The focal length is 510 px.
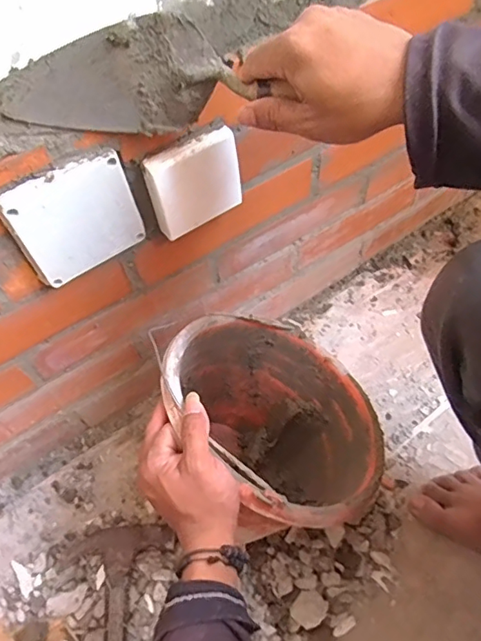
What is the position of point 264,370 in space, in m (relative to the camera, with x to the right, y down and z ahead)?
(0.029, 0.061, 0.619)

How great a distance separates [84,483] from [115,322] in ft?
0.752

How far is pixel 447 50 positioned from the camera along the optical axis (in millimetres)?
286

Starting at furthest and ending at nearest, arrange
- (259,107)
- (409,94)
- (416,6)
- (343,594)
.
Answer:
(343,594), (416,6), (259,107), (409,94)

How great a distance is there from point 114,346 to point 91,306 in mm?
88

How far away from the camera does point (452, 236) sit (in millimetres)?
821

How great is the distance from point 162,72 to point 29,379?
0.349m

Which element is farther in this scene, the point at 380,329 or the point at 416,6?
the point at 380,329

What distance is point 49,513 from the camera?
63.2cm

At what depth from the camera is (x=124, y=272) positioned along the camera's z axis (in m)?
0.521

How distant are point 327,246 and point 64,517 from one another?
1.619 ft

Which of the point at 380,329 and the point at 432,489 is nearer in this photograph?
the point at 432,489

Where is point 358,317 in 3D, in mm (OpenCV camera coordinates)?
(177, -4, 759)

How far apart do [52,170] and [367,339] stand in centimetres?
49.9

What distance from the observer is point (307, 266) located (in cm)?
72.6

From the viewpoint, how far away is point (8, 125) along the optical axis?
1.199ft

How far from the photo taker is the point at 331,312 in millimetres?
767

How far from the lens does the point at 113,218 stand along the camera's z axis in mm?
452

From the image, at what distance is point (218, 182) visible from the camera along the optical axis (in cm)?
47.9

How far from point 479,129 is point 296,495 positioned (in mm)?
419

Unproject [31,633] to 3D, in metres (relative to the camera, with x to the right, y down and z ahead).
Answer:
(-0.229, 0.343, 0.554)

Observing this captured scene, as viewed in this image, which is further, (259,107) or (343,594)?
(343,594)

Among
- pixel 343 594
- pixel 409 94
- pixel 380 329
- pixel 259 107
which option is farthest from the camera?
pixel 380 329
